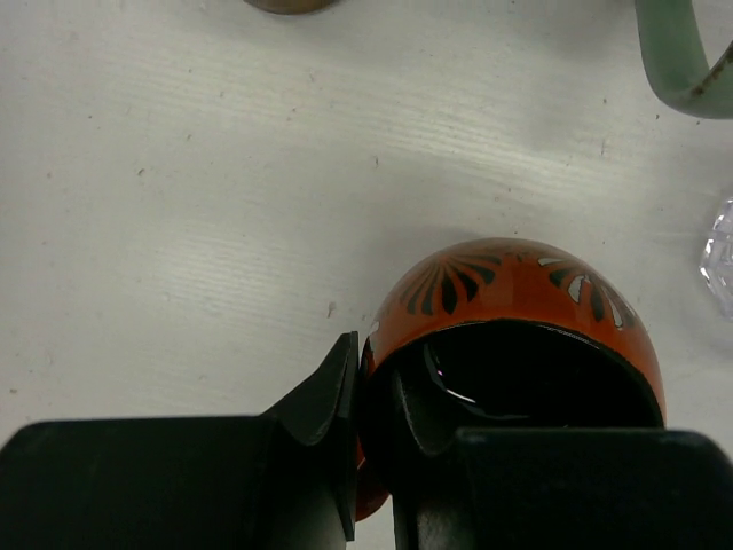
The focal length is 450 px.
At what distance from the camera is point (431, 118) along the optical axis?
0.576 feet

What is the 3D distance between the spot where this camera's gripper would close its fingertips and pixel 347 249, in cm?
5.3

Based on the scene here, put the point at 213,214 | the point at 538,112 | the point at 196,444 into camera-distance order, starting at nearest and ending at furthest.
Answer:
the point at 196,444
the point at 538,112
the point at 213,214

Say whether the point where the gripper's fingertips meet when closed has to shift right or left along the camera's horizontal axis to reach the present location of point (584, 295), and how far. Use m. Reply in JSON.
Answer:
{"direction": "right", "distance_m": 0.054}

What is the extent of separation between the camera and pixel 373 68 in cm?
17.4

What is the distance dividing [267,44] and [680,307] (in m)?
0.197

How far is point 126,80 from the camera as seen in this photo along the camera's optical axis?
0.184 metres

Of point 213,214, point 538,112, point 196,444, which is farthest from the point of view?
point 213,214

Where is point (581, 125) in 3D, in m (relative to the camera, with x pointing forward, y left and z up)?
(0.171, -0.078, 0.060)

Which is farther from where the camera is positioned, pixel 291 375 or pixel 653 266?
pixel 291 375

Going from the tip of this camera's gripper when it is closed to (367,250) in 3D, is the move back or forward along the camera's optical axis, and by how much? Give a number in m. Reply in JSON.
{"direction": "forward", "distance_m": 0.040}

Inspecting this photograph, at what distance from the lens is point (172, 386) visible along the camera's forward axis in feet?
0.700

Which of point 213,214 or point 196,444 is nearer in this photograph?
point 196,444

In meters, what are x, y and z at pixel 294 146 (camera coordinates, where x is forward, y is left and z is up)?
(0.183, 0.033, 0.055)

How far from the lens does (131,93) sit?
18.5cm

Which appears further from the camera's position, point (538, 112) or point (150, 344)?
point (150, 344)

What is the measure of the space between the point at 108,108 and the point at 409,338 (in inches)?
6.60

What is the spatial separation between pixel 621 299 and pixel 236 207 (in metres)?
0.148

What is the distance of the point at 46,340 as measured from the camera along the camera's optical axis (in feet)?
0.705

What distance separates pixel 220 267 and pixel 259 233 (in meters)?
0.024

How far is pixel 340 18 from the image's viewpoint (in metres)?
0.171

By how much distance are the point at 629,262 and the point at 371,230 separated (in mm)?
105

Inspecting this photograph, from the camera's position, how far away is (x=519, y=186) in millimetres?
178

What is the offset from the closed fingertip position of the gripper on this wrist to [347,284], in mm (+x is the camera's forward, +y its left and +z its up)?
(44, 11, 17)

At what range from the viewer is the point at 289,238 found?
19.2cm

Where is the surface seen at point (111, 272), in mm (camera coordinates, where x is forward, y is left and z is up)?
(203, 120, 5)

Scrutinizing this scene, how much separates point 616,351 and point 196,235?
166 mm
